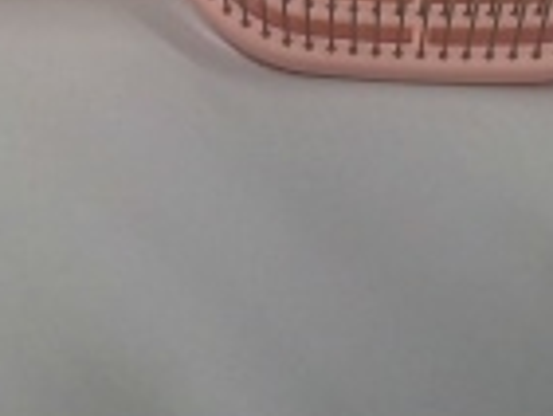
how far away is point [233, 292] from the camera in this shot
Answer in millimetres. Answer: 161 millimetres
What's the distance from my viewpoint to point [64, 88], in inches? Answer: 7.5 inches
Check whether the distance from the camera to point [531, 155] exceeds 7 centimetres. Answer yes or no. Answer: Yes
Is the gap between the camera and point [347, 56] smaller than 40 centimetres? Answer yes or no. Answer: Yes
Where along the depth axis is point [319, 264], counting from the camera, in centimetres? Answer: 16.4 centimetres
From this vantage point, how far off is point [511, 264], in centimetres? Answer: 16.3 centimetres
